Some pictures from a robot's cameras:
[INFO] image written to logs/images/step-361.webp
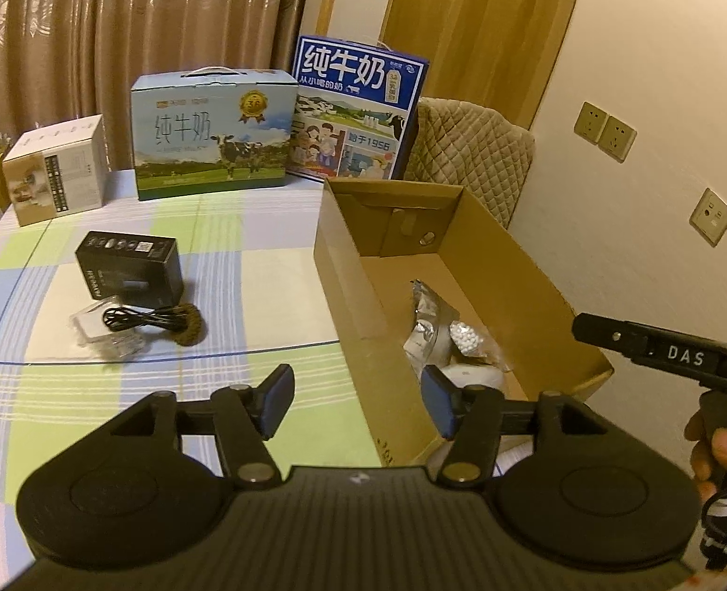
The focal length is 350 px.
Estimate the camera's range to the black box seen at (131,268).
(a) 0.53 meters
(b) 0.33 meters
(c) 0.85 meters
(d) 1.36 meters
b
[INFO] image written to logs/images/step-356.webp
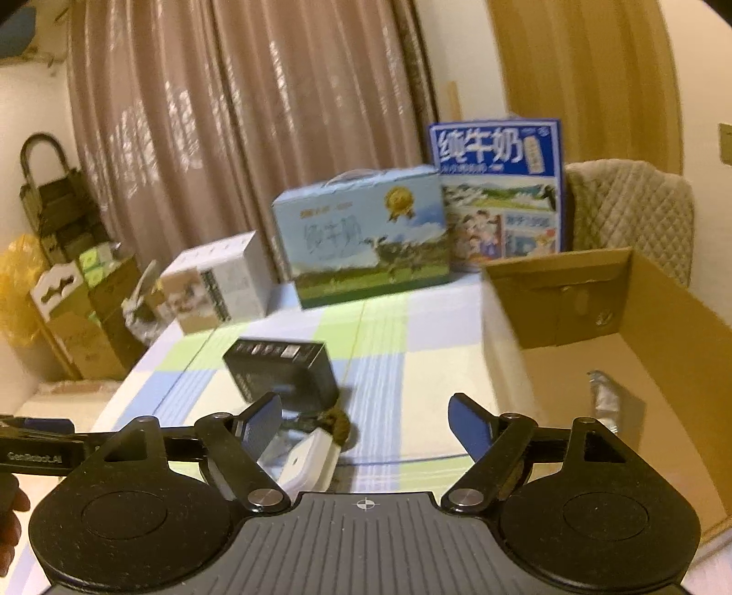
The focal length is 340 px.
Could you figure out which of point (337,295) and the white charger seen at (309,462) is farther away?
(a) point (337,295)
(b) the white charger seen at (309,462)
a
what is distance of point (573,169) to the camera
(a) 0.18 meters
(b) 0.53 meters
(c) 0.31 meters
b
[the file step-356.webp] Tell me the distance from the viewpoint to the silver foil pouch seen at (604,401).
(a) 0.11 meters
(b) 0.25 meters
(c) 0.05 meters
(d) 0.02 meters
b
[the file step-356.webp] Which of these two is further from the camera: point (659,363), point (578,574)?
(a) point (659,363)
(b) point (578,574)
a
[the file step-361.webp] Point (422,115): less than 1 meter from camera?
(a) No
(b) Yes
b
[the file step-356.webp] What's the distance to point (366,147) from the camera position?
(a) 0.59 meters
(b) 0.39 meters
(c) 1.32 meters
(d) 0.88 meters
c
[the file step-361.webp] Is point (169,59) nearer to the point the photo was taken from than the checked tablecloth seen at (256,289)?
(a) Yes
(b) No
b
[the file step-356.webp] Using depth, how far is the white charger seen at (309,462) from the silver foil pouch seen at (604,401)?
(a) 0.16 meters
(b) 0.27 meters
b
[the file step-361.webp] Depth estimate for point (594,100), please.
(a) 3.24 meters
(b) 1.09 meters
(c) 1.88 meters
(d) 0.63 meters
d
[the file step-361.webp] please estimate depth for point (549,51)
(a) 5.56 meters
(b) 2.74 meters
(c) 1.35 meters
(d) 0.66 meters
d
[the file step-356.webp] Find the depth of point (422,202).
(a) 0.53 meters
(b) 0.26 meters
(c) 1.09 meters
a
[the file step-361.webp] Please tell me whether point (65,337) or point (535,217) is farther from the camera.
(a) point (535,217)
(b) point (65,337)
a
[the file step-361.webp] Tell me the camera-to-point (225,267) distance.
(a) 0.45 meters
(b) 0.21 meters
a
